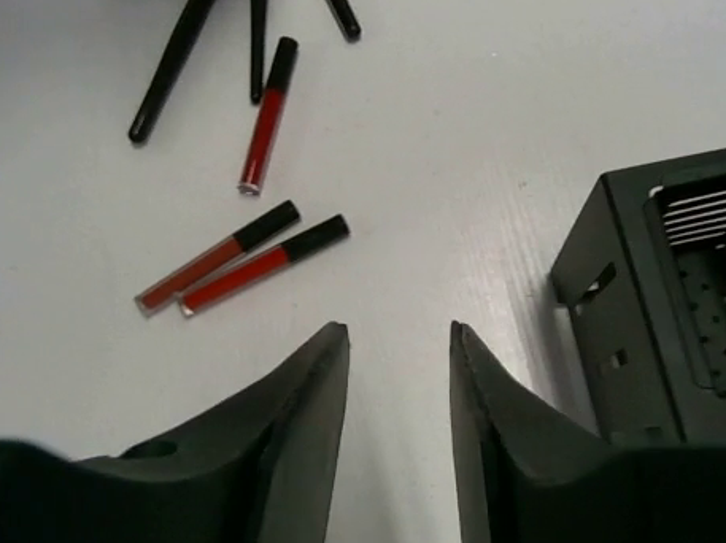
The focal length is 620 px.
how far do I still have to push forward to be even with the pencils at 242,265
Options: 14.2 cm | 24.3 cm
14.2 cm
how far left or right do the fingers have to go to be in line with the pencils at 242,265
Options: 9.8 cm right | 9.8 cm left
9.8 cm left
